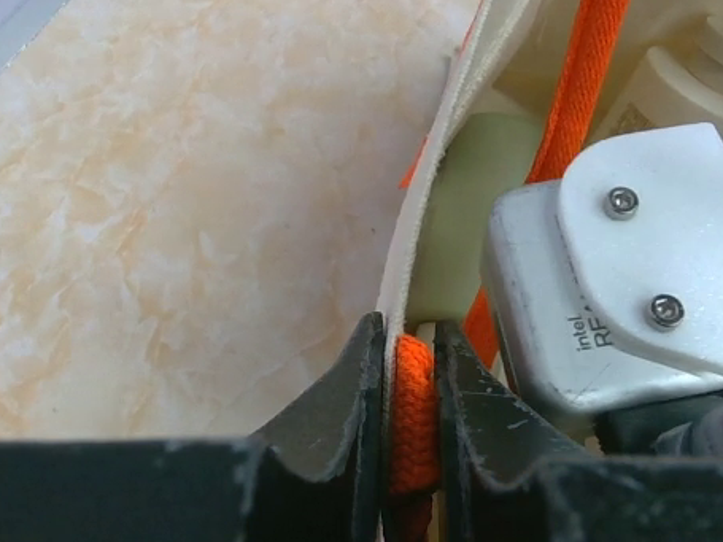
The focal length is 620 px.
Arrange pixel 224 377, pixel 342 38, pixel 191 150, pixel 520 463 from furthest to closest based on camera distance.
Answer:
pixel 342 38 → pixel 191 150 → pixel 224 377 → pixel 520 463

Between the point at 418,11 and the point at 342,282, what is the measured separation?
0.678 feet

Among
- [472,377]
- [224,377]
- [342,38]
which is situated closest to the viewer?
[472,377]

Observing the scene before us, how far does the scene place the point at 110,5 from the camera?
0.408 meters

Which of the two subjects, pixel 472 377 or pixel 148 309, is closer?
pixel 472 377

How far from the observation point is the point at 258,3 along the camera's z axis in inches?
16.56

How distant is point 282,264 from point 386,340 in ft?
0.803

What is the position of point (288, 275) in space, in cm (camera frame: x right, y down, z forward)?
(-4.2, 0.3, 36.8)

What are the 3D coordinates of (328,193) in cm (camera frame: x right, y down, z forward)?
(-2.0, -4.8, 38.6)

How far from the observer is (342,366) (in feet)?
0.380

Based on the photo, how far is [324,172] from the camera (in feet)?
1.278

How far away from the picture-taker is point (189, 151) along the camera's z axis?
384 mm

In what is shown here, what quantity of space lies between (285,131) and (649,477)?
0.380m

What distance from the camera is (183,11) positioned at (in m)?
0.413

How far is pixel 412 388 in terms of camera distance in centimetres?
11.5

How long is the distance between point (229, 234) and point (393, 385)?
27.1 cm

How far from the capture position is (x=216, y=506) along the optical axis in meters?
0.035

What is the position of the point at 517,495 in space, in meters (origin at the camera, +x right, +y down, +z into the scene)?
(0.011, 0.016, 0.043)

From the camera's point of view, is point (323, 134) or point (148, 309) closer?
point (148, 309)

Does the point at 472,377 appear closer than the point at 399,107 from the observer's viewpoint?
Yes

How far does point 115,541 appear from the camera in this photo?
0.033m

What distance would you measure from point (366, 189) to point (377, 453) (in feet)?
0.979

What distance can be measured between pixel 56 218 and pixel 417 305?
21.3cm
